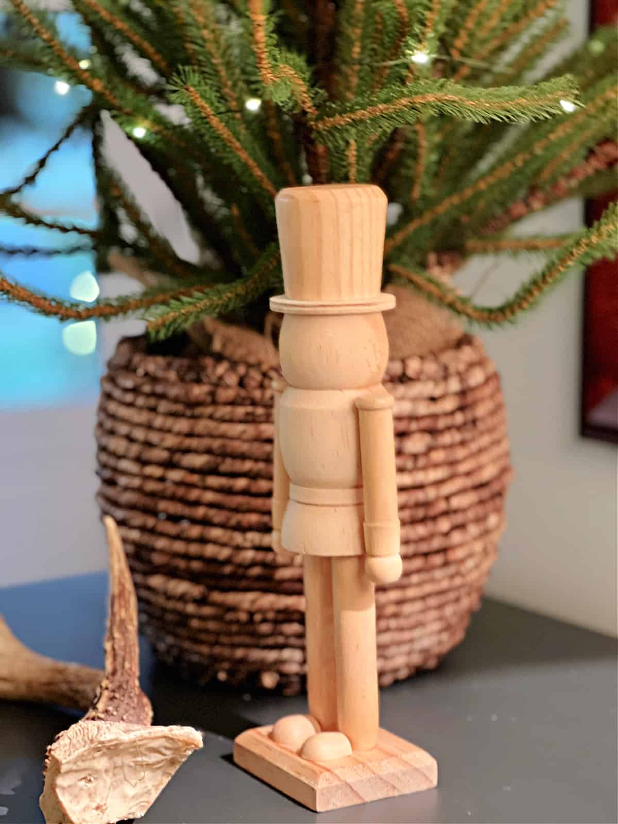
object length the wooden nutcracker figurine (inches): 11.1
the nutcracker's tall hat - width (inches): 2.3
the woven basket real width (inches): 8.3
